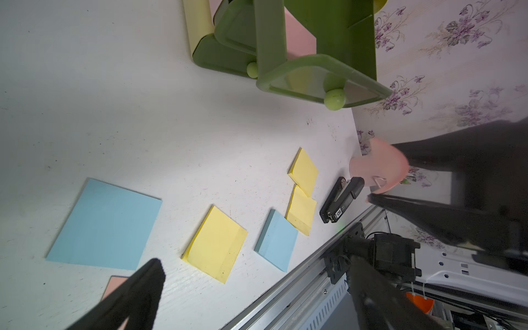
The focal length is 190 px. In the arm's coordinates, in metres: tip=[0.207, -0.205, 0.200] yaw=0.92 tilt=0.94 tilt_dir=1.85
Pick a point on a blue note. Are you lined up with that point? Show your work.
Blue note: at (103, 236)
Going straight down, the gripper lands at: (167, 233)
Gap right in the picture ≈ -0.064 m
Gap up in the picture ≈ 0.002 m
Picture right, in the arm's axes = (cos(yaw), sin(yaw)) = (cos(0.92), sin(0.92)) = (0.606, 0.796)
Picture up, in the arm's axes = (-sin(yaw), cos(yaw)) = (-0.796, 0.606)
Move = gap right · picture right + gap up · picture up = -0.064 · (0.606, 0.796) + 0.002 · (-0.796, 0.606) = (-0.040, -0.050) m
New position = tip + move = (0.207, -0.205) + (-0.040, -0.050) = (0.167, -0.255) m
Distance to move = √((-0.040)² + (-0.050)²) = 0.064 m
Lined up (within 0.02 m)? 0.064 ≥ 0.02, so no
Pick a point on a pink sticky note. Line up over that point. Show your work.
Pink sticky note: at (116, 280)
Going straight down, the gripper lands at: (167, 233)
Gap right in the picture ≈ -0.047 m
Gap up in the picture ≈ -0.042 m
Picture right, in the arm's axes = (cos(yaw), sin(yaw)) = (cos(0.92), sin(0.92)) = (0.606, 0.796)
Picture up, in the arm's axes = (-sin(yaw), cos(yaw)) = (-0.796, 0.606)
Move = gap right · picture right + gap up · picture up = -0.047 · (0.606, 0.796) + (-0.042) · (-0.796, 0.606) = (0.005, -0.063) m
New position = tip + move = (0.207, -0.205) + (0.005, -0.063) = (0.212, -0.268) m
Distance to move = √(0.005² + (-0.063)²) = 0.063 m
Lined up to begin with (within 0.02 m)? 0.063 ≥ 0.02, so no
